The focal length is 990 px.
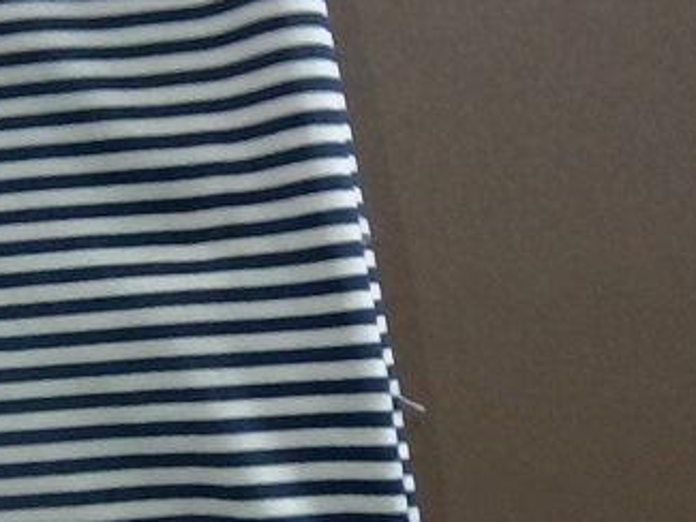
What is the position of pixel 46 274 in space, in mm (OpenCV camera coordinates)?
(-60, 3, 192)

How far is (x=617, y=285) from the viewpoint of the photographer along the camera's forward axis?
198 mm

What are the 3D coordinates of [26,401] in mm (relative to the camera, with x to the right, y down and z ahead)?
(-64, 28, 190)

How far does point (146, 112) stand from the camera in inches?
7.68

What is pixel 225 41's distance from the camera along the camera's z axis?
0.643 ft

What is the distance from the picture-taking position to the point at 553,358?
196 millimetres

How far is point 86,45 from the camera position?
0.20 metres

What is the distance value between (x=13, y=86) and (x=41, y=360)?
5.5 cm

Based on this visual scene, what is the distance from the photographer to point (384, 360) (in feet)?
0.63

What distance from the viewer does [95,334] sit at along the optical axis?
0.628ft

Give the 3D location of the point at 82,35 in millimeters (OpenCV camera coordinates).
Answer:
(-53, -45, 196)

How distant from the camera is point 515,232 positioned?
0.20 m

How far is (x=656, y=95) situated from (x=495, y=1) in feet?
0.12

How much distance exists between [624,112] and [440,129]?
0.04 meters

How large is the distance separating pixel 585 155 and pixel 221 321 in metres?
0.08

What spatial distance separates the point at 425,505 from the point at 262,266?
5.6 centimetres

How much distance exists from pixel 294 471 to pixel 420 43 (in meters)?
0.09

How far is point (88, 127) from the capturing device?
0.19m
